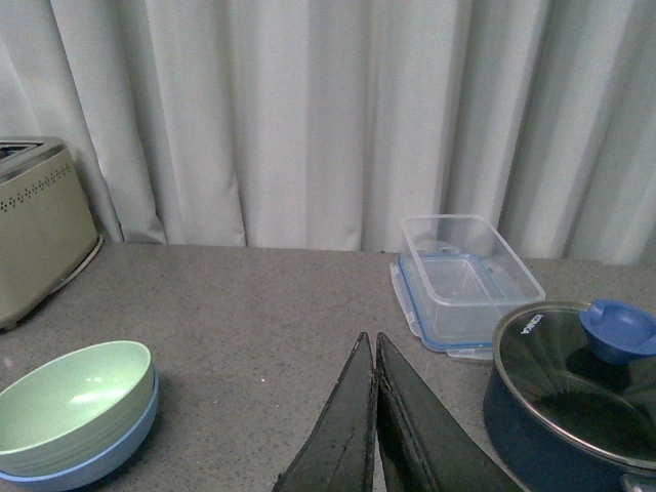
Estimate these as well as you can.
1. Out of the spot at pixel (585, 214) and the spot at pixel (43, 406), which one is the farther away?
the spot at pixel (585, 214)
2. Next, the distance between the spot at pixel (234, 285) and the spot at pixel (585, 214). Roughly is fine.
56 cm
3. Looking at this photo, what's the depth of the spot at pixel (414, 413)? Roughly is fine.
7 cm
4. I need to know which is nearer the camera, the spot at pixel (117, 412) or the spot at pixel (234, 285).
the spot at pixel (117, 412)
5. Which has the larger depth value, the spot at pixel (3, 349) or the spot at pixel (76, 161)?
the spot at pixel (76, 161)
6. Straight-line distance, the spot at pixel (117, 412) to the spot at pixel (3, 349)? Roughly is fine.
29 cm
